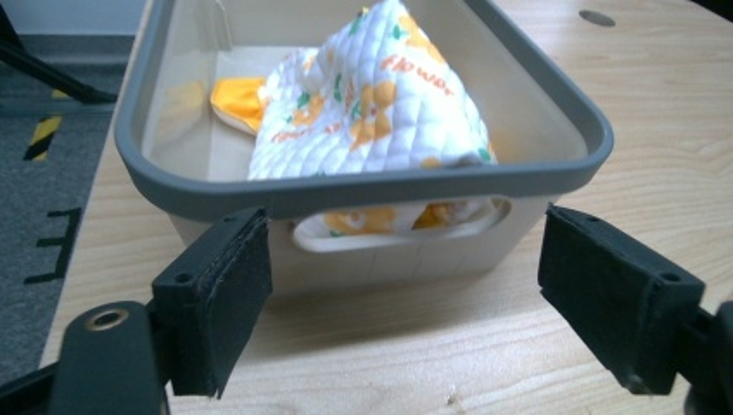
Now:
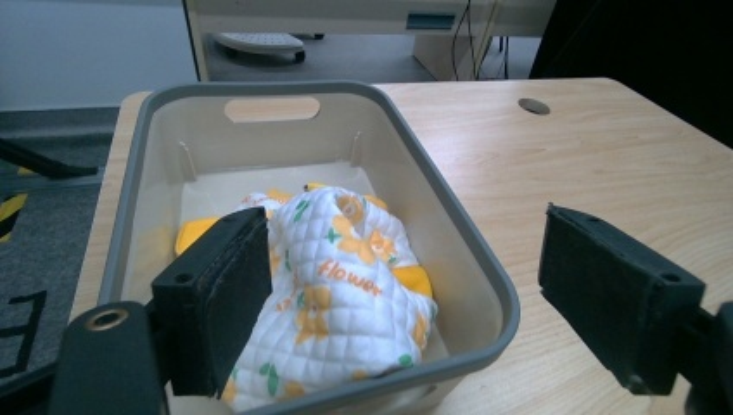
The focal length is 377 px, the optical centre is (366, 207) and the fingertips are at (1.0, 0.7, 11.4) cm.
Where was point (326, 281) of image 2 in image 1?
[391, 74]
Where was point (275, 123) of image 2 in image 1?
out of view
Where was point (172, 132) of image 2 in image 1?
out of view
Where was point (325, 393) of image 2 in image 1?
[391, 175]
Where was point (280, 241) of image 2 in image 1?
[329, 74]
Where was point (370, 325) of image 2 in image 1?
[444, 116]
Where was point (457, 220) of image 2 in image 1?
[518, 50]
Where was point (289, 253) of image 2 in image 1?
[342, 73]
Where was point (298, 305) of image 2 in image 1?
[351, 119]
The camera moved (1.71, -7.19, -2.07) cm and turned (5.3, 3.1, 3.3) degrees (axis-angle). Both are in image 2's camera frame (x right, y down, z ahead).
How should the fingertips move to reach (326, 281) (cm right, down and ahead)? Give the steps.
Same point in image 1: (391, 74)
Lens distortion: small
With the camera's turn undone = (391, 74) rotated by (-5.3, -3.1, -3.3) degrees = (364, 112)
Shift in y = 112 − 281 = -169 px
Pixels from centre = 112 − 207 = -95 px
Depth = (focal length × move down − pixels from centre × move ahead) / shift = (377 × (-7.19) − (-95) × (-2.07)) / (-169) = (-2710.63 − 196.65) / (-169) = -2907.28 / (-169) = 17.2 cm
Right of the camera = (x − centre x) × depth / focal length = (326 − 366) × 17.2 / 377 = -1.8 cm
Down from the camera = (y − centre y) × depth / focal length = (281 − 207) × 17.2 / 377 = 3.4 cm
Offset = (right, down, depth) − fingertips = (-1.8, 3.4, 17.2) − (1.0, 0.7, 11.4) = (-2.8, 2.7, 5.8) cm
Between the fingers? no
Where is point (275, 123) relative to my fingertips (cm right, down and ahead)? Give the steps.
Same point in image 1: out of view, so can't triangulate
Estimated depth ≈ 34.3 cm
Right of the camera = (x − centre x) × depth / focal length = (275 − 366) × 34.3 / 377 = -8.3 cm
Down from the camera = (y − centre y) × depth / focal length = (123 − 207) × 34.3 / 377 = -7.6 cm
Offset = (right, down, depth) − fingertips = (-8.3, -7.6, 34.3) − (1.0, 0.7, 11.4) = (-9.3, -8.3, 22.9) cm
Between the fingers? no
